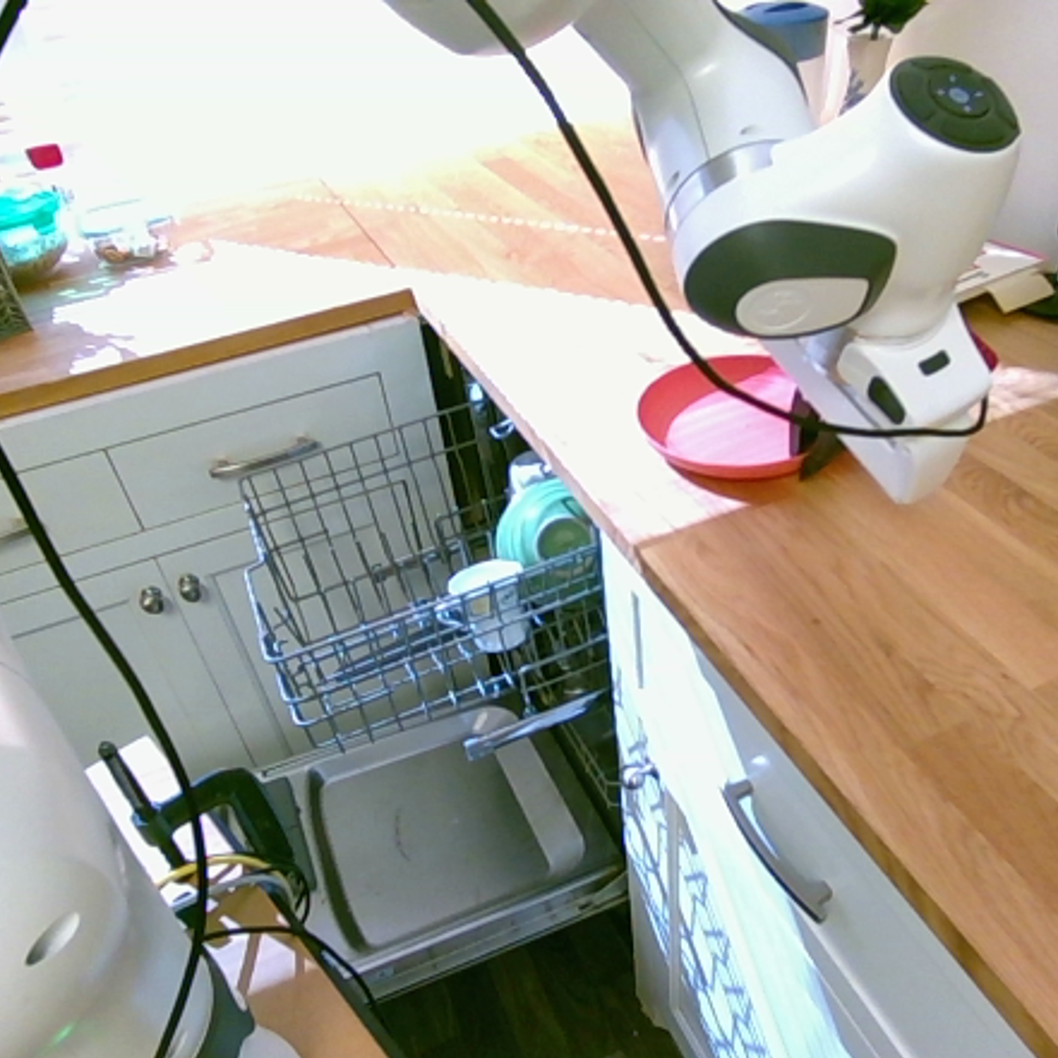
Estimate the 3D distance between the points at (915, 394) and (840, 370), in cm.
5.0
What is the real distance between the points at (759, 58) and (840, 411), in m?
0.234
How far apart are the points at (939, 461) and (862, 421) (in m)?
0.061
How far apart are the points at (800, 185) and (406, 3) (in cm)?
21.5
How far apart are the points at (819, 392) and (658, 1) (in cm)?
28.5
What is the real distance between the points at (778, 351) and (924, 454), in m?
0.153
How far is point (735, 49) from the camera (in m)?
0.507
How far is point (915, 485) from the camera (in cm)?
60.9
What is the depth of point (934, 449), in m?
0.587
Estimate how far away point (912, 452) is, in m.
0.586
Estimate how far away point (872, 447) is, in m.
0.637
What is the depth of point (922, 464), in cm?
59.0
